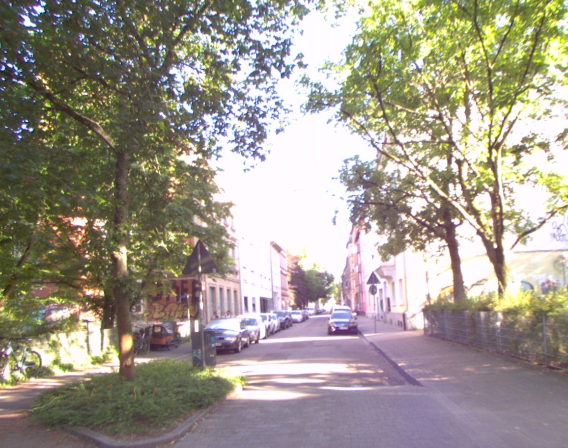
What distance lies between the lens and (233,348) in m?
18.0

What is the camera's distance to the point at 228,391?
8046 mm

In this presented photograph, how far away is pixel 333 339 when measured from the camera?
23.1 meters

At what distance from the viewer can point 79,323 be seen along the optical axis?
1625cm

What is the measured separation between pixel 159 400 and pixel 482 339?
8930 mm

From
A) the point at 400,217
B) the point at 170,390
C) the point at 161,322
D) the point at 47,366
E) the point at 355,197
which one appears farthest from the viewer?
the point at 161,322

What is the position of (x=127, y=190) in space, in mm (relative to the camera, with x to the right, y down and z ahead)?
(-3133, -621, 10161)

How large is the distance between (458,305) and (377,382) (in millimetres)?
7415

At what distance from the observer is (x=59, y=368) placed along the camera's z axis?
13.6m

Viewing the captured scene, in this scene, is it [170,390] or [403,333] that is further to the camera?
[403,333]

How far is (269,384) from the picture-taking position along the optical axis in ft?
34.2

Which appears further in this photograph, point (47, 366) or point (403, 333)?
point (403, 333)

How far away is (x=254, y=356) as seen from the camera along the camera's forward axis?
16894 millimetres

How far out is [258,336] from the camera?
2316 centimetres

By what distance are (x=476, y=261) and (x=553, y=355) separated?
53.2 feet

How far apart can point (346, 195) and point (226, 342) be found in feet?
24.7

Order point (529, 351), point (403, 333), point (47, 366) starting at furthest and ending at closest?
point (403, 333), point (47, 366), point (529, 351)

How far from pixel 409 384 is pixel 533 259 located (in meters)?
17.5

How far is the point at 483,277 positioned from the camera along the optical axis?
22826 millimetres

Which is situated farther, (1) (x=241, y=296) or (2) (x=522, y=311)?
(1) (x=241, y=296)

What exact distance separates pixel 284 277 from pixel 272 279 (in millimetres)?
13039

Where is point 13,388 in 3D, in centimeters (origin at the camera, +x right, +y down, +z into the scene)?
(-649, 409, 1159)

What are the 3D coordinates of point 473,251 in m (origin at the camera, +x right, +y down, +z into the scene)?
(10.44, 1.43, 23.23)
